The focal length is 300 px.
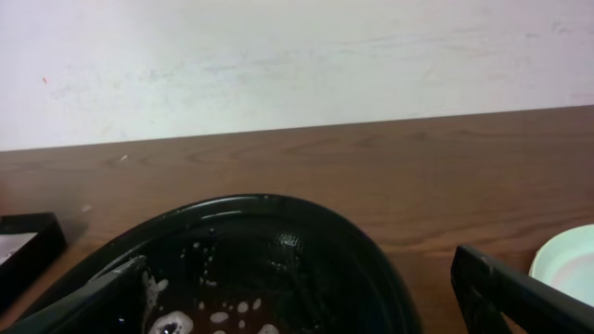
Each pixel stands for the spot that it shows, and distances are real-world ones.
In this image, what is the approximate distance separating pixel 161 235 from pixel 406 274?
0.291 m

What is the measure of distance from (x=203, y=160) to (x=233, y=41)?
22.6 cm

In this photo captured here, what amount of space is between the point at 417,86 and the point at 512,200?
27.9 cm

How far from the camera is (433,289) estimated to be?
0.270m

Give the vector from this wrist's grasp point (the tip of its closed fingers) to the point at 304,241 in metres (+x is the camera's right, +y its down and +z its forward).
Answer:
(0.012, 0.048, 0.235)

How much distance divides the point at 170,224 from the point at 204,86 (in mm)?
325

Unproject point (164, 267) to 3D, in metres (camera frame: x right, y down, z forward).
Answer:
(-0.143, 0.113, 0.332)

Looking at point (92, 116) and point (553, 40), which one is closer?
point (553, 40)

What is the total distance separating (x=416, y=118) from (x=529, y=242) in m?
0.335

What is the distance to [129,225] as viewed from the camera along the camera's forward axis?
16.57 inches

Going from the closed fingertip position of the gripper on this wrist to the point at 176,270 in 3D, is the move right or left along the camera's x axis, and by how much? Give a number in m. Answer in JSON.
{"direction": "left", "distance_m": 0.128}

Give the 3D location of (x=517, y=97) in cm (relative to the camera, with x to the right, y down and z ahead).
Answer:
(40.9, -12.4, 54.6)

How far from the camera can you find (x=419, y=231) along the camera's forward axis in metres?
0.333

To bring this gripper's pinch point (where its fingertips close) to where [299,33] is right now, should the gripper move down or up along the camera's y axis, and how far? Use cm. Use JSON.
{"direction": "up", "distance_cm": 26.9}

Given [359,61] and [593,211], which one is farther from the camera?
[359,61]

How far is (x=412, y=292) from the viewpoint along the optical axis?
27.2 cm

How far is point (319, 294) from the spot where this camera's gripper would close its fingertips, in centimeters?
20.2

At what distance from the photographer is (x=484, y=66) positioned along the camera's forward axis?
52.6 centimetres

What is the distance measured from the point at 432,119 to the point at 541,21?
21.9 centimetres

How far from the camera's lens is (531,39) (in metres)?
0.498

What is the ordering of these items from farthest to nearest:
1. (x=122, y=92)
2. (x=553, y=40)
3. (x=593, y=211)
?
(x=122, y=92) → (x=553, y=40) → (x=593, y=211)

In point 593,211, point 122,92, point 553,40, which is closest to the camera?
point 593,211

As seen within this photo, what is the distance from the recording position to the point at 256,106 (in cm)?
61.4

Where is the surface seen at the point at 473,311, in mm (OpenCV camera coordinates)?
(51, 41, 84)

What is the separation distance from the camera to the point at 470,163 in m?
0.429

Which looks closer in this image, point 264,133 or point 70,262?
point 70,262

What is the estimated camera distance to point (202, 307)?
0.924 ft
